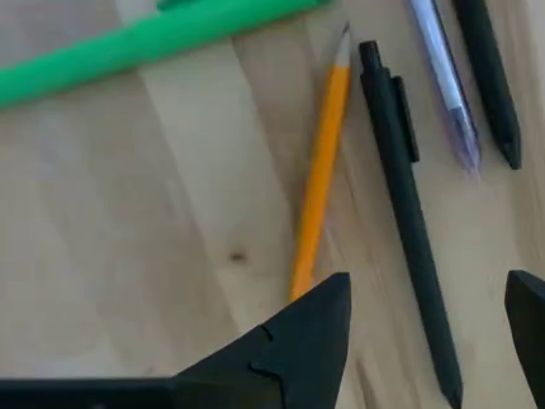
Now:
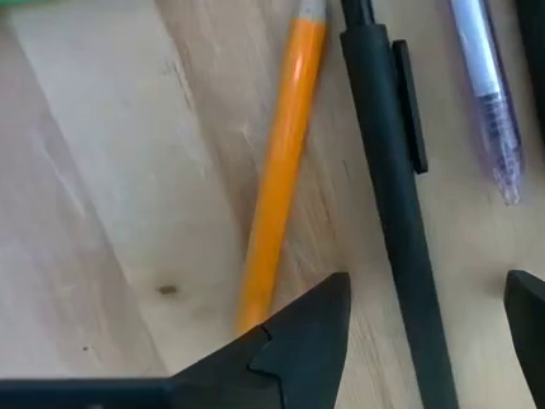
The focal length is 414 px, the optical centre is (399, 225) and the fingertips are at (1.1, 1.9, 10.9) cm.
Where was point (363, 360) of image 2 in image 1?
[379, 306]
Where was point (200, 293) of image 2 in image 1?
[262, 259]
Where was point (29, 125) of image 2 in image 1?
[148, 143]
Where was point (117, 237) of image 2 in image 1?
[201, 219]
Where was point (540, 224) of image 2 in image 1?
[496, 192]
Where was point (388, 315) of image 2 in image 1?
[396, 265]
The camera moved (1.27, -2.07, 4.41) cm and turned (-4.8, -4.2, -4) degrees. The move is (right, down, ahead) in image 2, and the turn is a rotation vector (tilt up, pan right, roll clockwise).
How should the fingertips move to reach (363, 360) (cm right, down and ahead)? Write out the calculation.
In image 1: (379, 306)
Lens distortion: small
Without the rotation = (379, 306) rotated by (4.8, 4.2, 4) degrees = (405, 270)
Parallax in y = 270 - 360 = -90 px
Pixels from centre = 270 - 225 = 45 px
Depth = (focal length × move down - pixels from centre × move ahead) / parallax = (414 × (-2.07) - 45 × 4.41) / (-90) = (-856.98 - 198.45) / (-90) = -1055.43 / (-90) = 11.7 cm
Right of the camera = (x - centre x) × depth / focal length = (363 - 399) × 11.7 / 414 = -1.0 cm
Down from the camera = (y - centre y) × depth / focal length = (360 - 225) × 11.7 / 414 = 3.8 cm
From the fingertips = (right, down, depth) - fingertips = (-1.0, 3.8, 11.7) - (1.1, 1.9, 10.9) = (-2.1, 1.9, 0.8) cm
Between the fingers? no
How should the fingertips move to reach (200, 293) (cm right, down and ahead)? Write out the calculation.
In image 1: (262, 259)
Lens distortion: small
Without the rotation = (262, 259) rotated by (4.8, 4.2, 4) degrees = (294, 216)
Parallax in x = 294 - 200 = 94 px
Pixels from centre = 294 - 399 = -105 px
Depth = (focal length × move right - pixels from centre × move ahead) / parallax = (414 × 1.27 - (-105) × 4.41) / 94 = (525.78 - (-463.05)) / 94 = 988.83 / 94 = 10.5 cm
Right of the camera = (x - centre x) × depth / focal length = (200 - 399) × 10.5 / 414 = -5.0 cm
Down from the camera = (y - centre y) × depth / focal length = (293 - 225) × 10.5 / 414 = 1.7 cm
From the fingertips = (right, down, depth) - fingertips = (-5.0, 1.7, 10.5) - (1.1, 1.9, 10.9) = (-6.1, -0.2, -0.4) cm
Between the fingers? no
